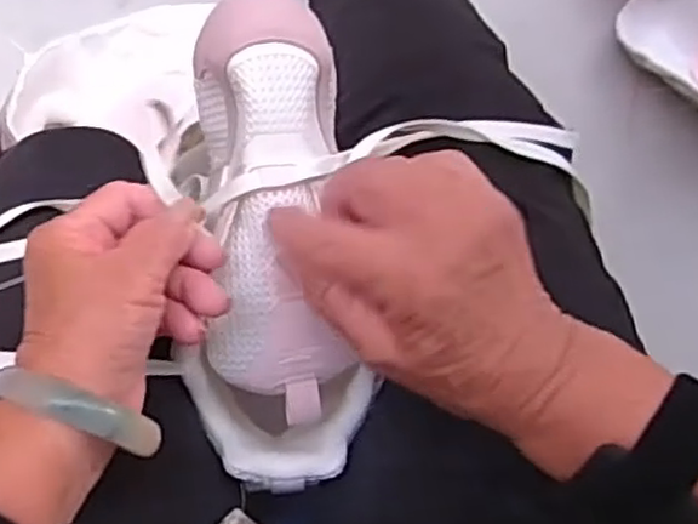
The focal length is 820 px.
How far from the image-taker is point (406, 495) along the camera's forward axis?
1.374 ft

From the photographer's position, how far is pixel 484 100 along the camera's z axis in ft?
1.46

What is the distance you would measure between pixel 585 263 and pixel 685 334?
41.6 centimetres

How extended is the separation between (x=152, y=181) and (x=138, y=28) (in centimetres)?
29.9

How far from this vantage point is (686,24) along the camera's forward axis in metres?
0.74

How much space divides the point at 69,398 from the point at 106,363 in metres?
0.02

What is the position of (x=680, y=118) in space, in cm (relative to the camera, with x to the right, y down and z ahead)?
(26.4, -12.3, 76.4)

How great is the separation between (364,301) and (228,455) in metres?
0.12

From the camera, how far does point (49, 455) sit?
27.4cm

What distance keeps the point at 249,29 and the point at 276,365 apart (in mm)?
156

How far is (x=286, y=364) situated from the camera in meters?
0.39

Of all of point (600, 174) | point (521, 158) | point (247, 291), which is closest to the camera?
point (247, 291)

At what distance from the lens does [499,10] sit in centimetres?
77.3

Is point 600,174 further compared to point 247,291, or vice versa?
point 600,174

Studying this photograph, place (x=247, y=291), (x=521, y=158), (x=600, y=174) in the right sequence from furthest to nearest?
(x=600, y=174) > (x=521, y=158) > (x=247, y=291)

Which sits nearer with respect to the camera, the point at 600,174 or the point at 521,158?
the point at 521,158

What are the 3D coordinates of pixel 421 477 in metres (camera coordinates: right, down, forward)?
(0.029, 0.100, 0.414)

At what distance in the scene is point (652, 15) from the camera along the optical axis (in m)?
0.75

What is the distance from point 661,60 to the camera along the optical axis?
748mm

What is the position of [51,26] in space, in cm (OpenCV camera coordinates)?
(-27.7, -22.2, 71.5)

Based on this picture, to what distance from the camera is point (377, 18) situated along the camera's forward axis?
0.51 metres
